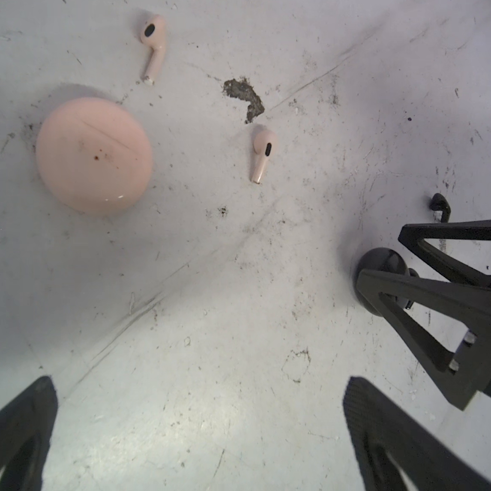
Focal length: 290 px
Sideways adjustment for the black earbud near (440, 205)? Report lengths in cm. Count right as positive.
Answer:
+22.6
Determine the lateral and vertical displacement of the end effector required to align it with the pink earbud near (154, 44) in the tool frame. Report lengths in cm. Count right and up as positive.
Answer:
(-2.7, +10.1)
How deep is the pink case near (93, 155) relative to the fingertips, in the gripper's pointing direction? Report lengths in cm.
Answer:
6.1
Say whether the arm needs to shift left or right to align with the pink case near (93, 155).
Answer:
left
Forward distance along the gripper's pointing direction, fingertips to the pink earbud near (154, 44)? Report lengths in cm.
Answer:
11.8
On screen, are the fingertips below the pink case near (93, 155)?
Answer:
Yes
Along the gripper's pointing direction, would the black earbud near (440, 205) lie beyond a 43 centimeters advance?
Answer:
No
